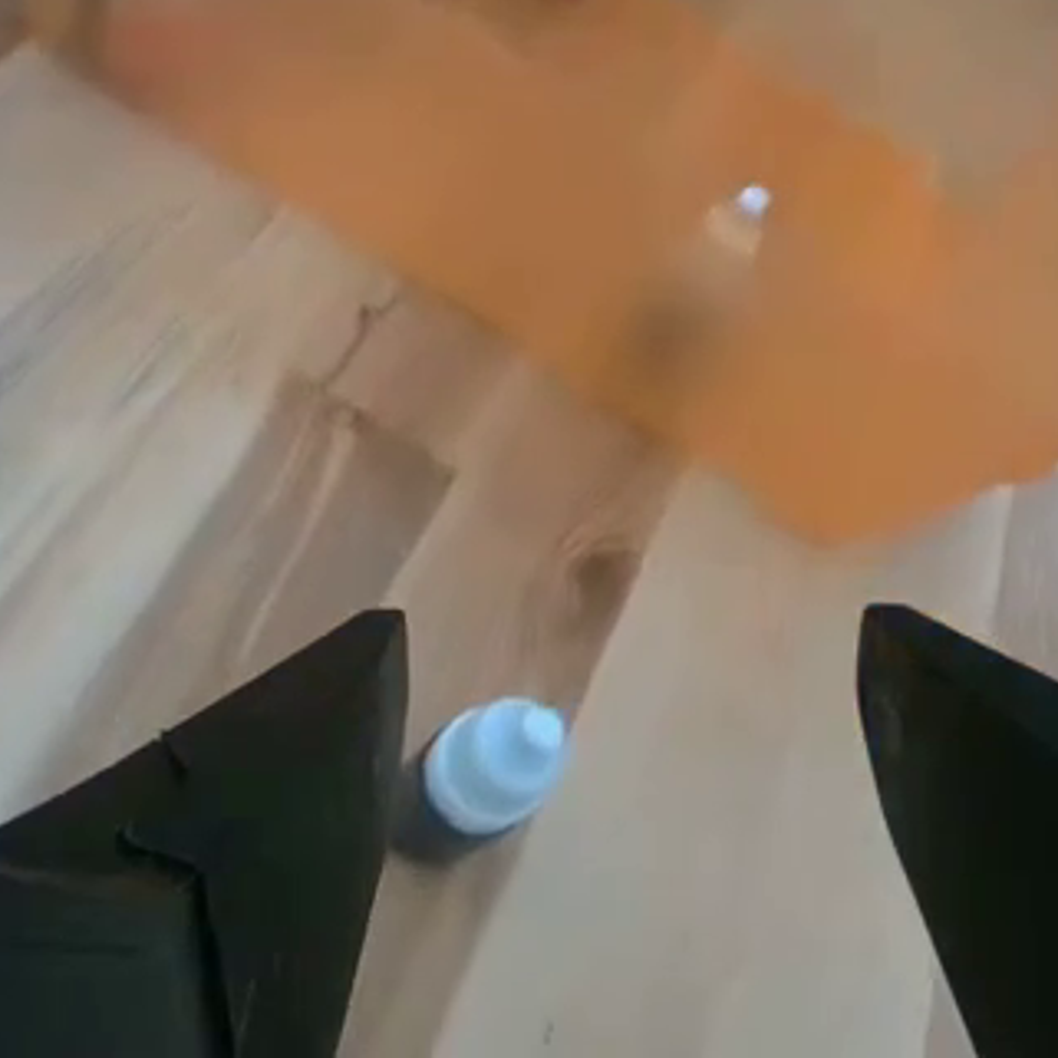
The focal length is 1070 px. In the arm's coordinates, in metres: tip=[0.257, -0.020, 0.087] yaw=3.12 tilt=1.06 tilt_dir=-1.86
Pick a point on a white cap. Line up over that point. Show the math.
White cap: pixel (496, 756)
Going straight down, the gripper lands at: (372, 893)
Gap right in the image ≈ 0.005 m
Gap up in the image ≈ 0.009 m
Image right, in the arm's axes = (cos(yaw), sin(yaw)) = (cos(3.12), sin(3.12)) = (-1.000, 0.022)
Image up, in the arm's axes = (-sin(yaw), cos(yaw)) = (-0.022, -1.000)
Move = gap right × image right + gap up × image up = 0.005 × (-1.000, 0.022) + 0.009 × (-0.022, -1.000) = (-0.005, -0.009) m
New position = tip + move = (0.257, -0.020) + (-0.005, -0.009) = (0.252, -0.029) m
Distance to move = √((-0.005)² + (-0.009)²) = 0.010 m
Lined up before the move (within 0.02 m)? 0.010 < 0.02, so yes
